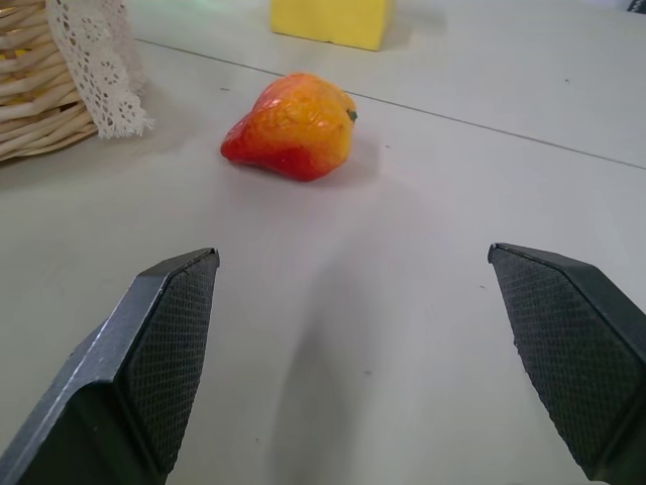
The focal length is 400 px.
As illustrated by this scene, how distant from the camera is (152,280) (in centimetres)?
7.3

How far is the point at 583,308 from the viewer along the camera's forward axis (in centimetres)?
6.7

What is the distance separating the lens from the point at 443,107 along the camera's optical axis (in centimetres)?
27.3

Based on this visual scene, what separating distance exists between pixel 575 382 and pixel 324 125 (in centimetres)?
14.1

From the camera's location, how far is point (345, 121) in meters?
0.187

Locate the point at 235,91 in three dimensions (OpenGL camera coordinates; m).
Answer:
(-0.054, 0.100, -0.263)

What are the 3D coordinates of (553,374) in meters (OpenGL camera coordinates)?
(0.045, -0.025, -0.075)

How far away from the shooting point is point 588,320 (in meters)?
0.066

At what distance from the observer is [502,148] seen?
0.809ft

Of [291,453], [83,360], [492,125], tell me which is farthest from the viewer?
[492,125]

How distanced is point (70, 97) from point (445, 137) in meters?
0.207

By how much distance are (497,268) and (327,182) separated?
0.395ft

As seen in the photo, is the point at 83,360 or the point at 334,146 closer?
the point at 83,360

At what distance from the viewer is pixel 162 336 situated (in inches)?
2.66

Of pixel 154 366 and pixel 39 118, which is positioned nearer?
pixel 154 366

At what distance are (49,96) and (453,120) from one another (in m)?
0.229

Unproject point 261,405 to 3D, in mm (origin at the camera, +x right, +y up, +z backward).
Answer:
(-17, -51, -124)

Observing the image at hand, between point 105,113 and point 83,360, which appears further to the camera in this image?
point 105,113

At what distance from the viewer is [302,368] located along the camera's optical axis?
0.135 meters

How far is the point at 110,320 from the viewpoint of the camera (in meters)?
0.064

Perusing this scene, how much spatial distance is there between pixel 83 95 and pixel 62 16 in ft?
0.108

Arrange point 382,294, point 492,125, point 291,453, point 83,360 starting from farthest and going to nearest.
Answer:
point 492,125
point 382,294
point 291,453
point 83,360

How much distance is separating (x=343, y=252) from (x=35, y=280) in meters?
0.122
